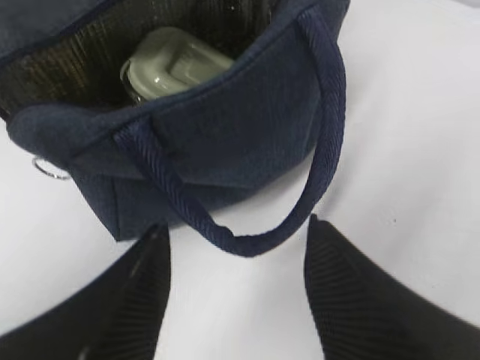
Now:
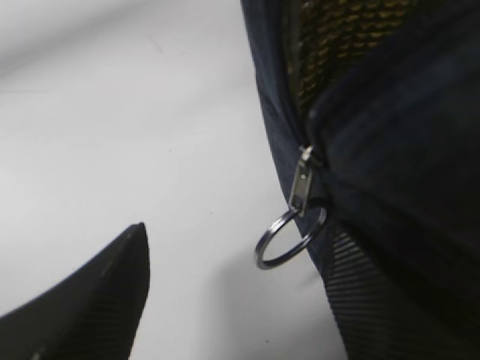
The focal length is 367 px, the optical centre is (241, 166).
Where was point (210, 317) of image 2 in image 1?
[60, 229]
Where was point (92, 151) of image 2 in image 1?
out of view
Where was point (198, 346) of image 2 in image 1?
[56, 243]
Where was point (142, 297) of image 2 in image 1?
on the gripper
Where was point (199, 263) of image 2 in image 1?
[50, 207]
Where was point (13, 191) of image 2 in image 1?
out of view
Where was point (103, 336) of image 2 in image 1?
on the gripper
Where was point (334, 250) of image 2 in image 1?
on the gripper
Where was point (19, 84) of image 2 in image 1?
out of view
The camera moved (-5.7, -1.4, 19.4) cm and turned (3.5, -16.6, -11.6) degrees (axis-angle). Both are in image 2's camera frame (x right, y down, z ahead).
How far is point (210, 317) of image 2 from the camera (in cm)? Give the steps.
Match in image 1: (60, 229)
Lens distortion: small
Without the rotation = (60, 229) rotated by (-3.5, 16.6, 11.6) degrees = (167, 221)
Parallax in y = 221 - 317 = -96 px
Pixels from centre = 221 - 166 = 55 px
Depth = (focal length * move down - pixels from centre * move ahead) / parallax = (367 * (-1.4) - 55 * 19.4) / (-96) = (-513.8 - 1067) / (-96) = -1580.8 / (-96) = 16.5 cm
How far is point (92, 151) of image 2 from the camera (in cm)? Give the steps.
Match in image 1: out of view, so can't triangulate
Depth ≈ 24.8 cm
